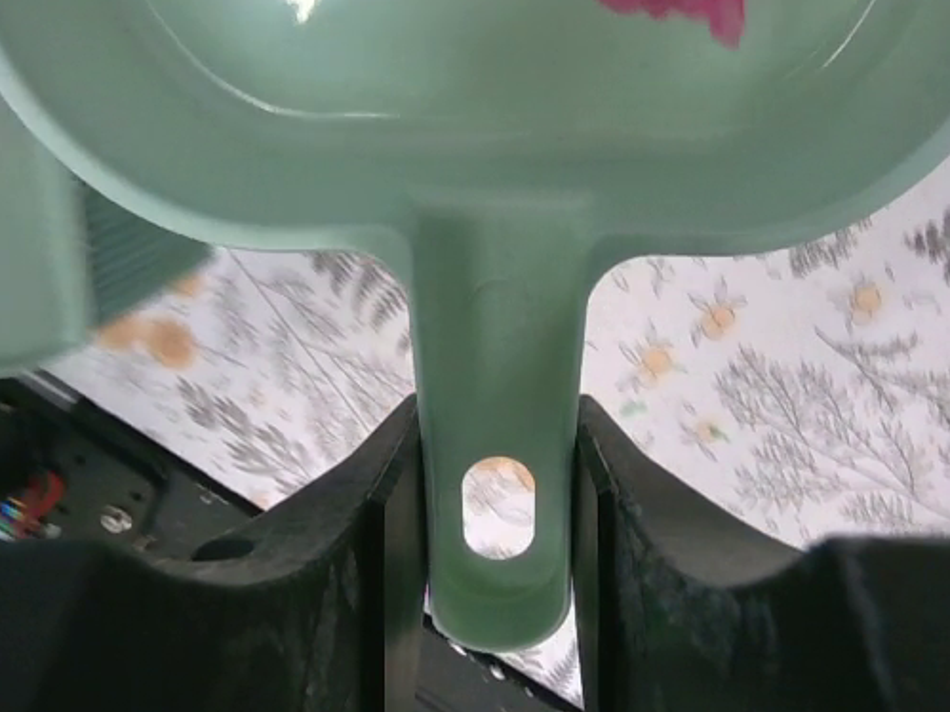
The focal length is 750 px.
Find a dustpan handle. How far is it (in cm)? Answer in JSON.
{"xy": [499, 267], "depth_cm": 11.2}
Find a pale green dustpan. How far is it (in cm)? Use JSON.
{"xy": [282, 52], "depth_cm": 12.5}
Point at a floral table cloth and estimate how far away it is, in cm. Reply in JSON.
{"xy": [897, 375], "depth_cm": 32.7}
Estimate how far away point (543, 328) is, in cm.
11.5
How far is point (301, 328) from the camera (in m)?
0.383
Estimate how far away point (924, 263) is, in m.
0.311
